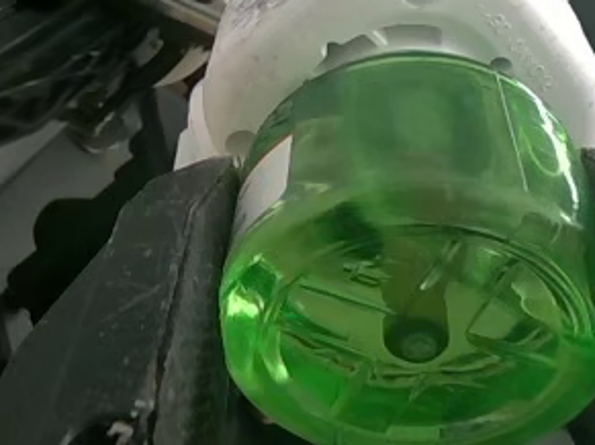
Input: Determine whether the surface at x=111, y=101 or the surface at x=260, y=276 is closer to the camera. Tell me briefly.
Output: Pretty sure it's the surface at x=260, y=276.
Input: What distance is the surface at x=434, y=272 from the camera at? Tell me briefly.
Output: I'd estimate 84 millimetres.
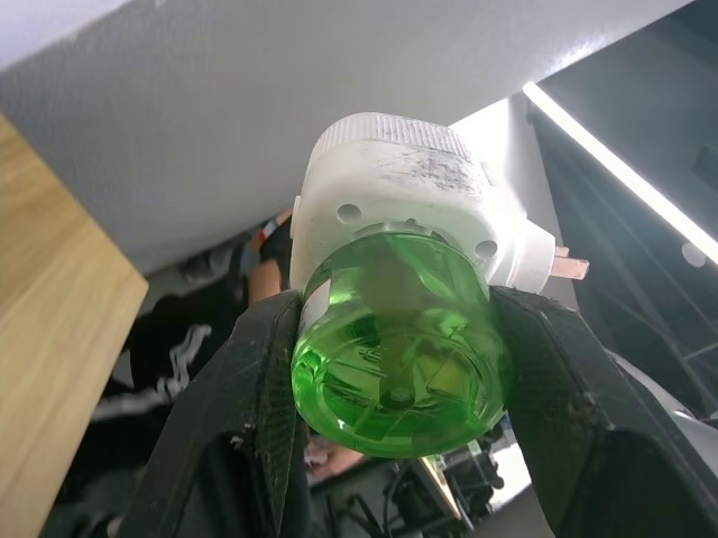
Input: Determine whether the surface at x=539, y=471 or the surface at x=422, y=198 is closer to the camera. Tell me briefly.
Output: Pretty sure it's the surface at x=539, y=471.
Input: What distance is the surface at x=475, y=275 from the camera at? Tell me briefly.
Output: I'd estimate 91 millimetres.
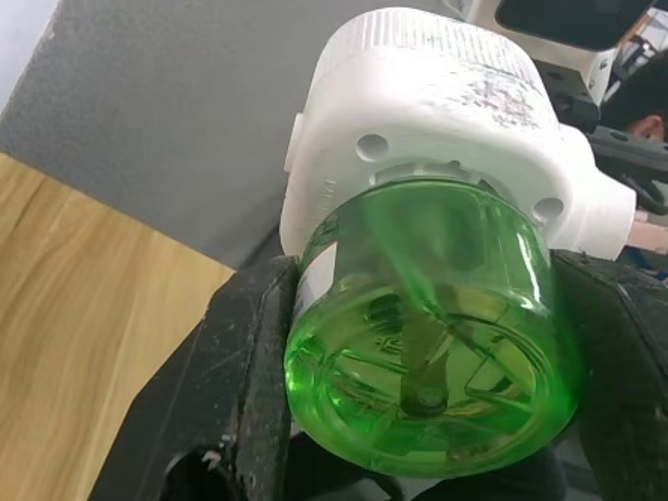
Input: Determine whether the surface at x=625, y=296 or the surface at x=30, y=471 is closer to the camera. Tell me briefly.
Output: Pretty sure it's the surface at x=625, y=296.
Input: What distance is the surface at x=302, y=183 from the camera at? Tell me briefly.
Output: I'd estimate 107 millimetres.
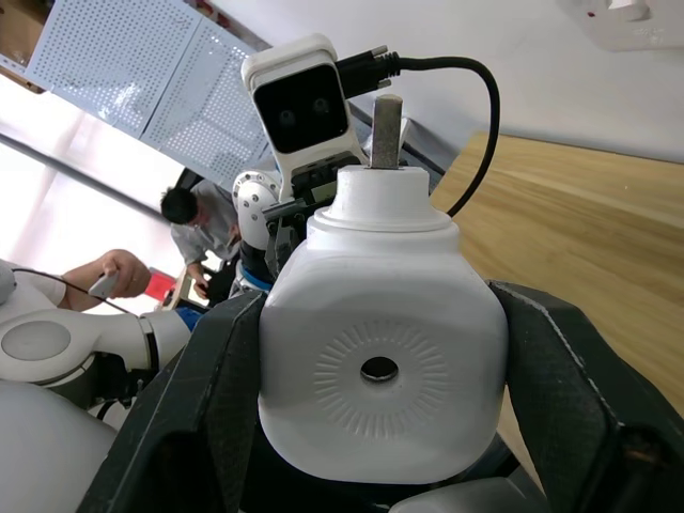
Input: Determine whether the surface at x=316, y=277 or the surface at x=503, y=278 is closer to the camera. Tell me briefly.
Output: Pretty sure it's the surface at x=316, y=277.
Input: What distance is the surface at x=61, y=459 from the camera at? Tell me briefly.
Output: I'd estimate 237 millimetres.
